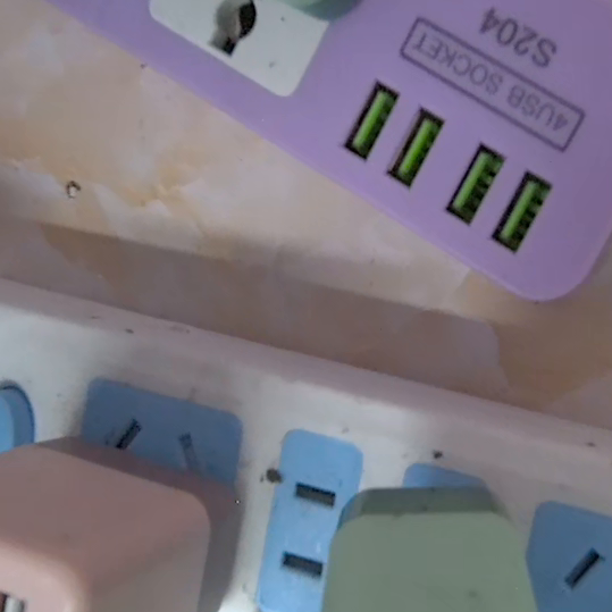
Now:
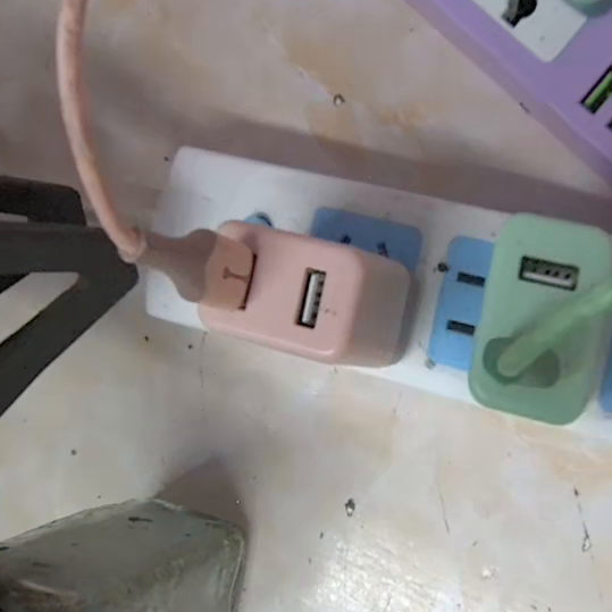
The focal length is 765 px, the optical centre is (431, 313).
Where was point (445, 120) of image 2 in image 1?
[218, 176]
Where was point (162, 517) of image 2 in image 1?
out of view
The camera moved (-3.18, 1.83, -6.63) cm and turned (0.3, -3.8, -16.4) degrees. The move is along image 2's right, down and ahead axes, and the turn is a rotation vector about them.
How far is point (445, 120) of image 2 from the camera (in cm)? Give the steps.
Same point in image 1: (218, 176)
Lens distortion: small, but non-square pixels can throw off triangulation
Depth ~ 24.5 cm
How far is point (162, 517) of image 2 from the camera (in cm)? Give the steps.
Same point in image 1: out of view, so can't triangulate
Depth ~ 24.2 cm
